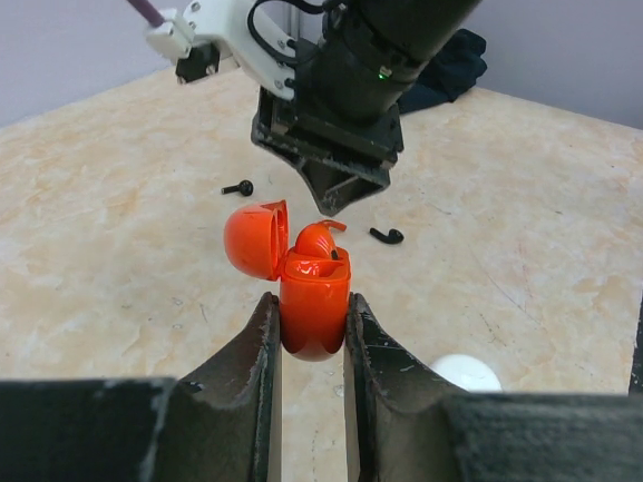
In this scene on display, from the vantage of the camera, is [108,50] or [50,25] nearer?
[50,25]

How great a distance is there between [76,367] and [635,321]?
1.396 feet

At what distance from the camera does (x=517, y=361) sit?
1.031ft

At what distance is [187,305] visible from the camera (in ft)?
1.108

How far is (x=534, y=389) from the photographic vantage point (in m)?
0.298

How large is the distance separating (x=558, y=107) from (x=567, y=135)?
0.153m

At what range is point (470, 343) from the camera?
324mm

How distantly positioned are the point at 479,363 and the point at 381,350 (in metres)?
0.224

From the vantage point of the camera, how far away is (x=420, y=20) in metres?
0.213

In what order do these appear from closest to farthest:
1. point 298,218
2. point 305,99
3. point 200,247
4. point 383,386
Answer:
point 383,386 → point 305,99 → point 200,247 → point 298,218

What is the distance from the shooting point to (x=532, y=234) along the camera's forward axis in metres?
0.427

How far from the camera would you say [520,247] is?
0.411 metres

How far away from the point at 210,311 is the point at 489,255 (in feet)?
0.829

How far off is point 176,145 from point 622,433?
1.788ft

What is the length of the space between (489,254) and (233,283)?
232 millimetres

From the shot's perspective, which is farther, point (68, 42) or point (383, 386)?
point (68, 42)

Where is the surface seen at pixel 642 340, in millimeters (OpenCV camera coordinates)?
(259, 80, 351)

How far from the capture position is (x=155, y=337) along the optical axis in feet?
1.027

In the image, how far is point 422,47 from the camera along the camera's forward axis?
0.740 feet

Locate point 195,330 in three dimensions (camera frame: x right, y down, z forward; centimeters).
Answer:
(-9.4, 6.6, 32.0)

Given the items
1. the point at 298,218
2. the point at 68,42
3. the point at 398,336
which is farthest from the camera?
the point at 68,42

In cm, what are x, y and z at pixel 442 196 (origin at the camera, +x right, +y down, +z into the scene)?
(13.0, -4.8, 46.9)
